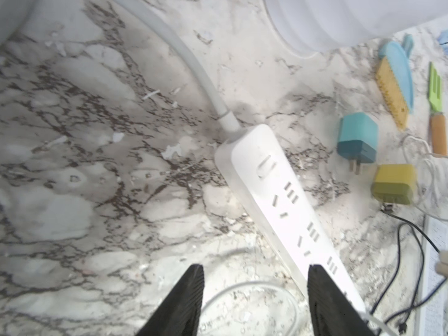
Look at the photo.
> What's the lateral misalignment of the long white power strip @ (288, 211) relative to the jaws?
Options: 1 inch right | 1 inch left
1 inch right
